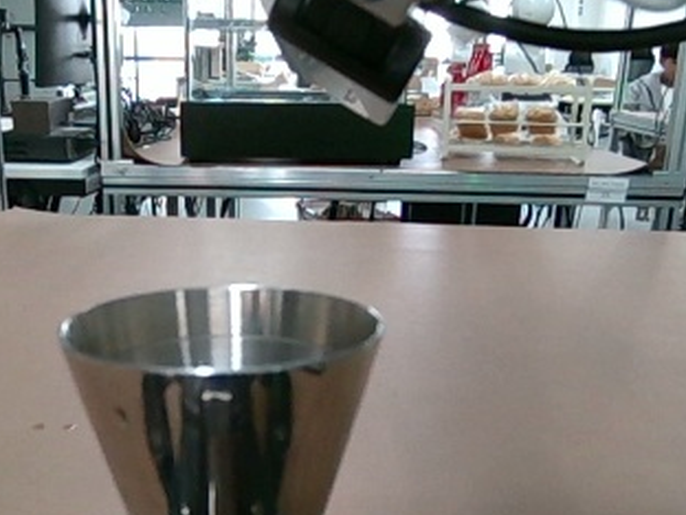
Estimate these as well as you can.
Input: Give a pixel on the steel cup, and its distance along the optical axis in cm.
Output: (220, 434), 10.8 cm
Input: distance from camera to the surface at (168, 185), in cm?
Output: 172.2 cm from the camera.
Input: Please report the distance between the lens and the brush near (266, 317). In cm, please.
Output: I can't tell, because I don't see any brush.
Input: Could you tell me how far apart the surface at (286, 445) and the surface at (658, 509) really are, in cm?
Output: That's roughly 37.7 cm.
